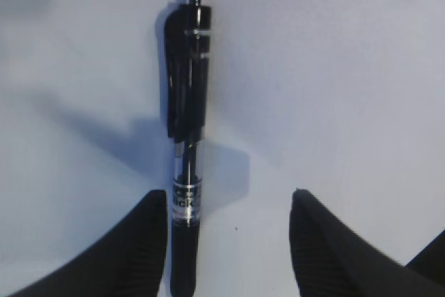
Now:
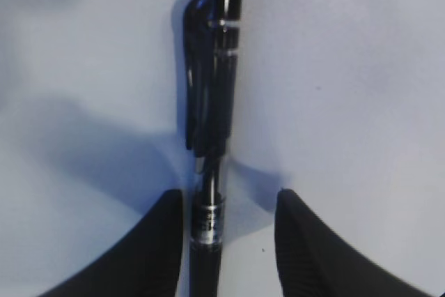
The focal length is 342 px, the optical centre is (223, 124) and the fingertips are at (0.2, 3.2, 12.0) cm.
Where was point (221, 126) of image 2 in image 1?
[197, 117]
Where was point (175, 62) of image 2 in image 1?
[158, 64]
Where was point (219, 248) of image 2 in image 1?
[197, 223]
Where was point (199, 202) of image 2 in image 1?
[178, 182]
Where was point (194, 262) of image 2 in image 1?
[174, 237]
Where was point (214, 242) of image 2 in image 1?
[192, 218]
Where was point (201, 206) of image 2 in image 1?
[180, 185]
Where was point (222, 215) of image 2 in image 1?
[199, 194]
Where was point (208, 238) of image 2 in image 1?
[187, 213]
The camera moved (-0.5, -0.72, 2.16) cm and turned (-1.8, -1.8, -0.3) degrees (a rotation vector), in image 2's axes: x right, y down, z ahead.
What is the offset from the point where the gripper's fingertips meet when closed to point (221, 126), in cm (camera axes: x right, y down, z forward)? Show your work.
In image 1: (197, 117)
Lens distortion: small
Without the rotation = (197, 117) rotated by (1.8, 1.8, 0.3) degrees = (208, 106)
Parallax in y = 106 - 126 = -20 px
Pixels from centre = 106 - 124 = -18 px
Depth = (focal length · move down - pixels from centre · move ahead) / parallax = (342 · (-0.72) - (-18) · 2.16) / (-20) = (-246.24 - (-38.88)) / (-20) = -207.36 / (-20) = 10.4 cm
Right of the camera = (x - centre x) · depth / focal length = (221 - 223) · 10.4 / 342 = -0.1 cm
Down from the camera = (y - centre y) · depth / focal length = (126 - 124) · 10.4 / 342 = 0.1 cm
Offset = (right, down, depth) - fingertips = (-0.1, 0.1, 10.4) - (0.2, 3.2, 12.0) = (-0.3, -3.1, -1.6) cm
Between the fingers? no
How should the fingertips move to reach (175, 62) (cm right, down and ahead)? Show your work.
In image 1: (158, 64)
Lens distortion: small
Without the rotation = (158, 64) rotated by (1.8, 1.8, 0.3) degrees = (169, 53)
Parallax in y = 53 - 62 = -9 px, too small to triangulate
Estimated depth ≈ 10.1 cm
Right of the camera = (x - centre x) · depth / focal length = (175 - 223) · 10.1 / 342 = -1.4 cm
Down from the camera = (y - centre y) · depth / focal length = (62 - 124) · 10.1 / 342 = -1.8 cm
Offset = (right, down, depth) - fingertips = (-1.4, -1.8, 10.1) - (0.2, 3.2, 12.0) = (-1.6, -5.0, -1.9) cm
Between the fingers? no
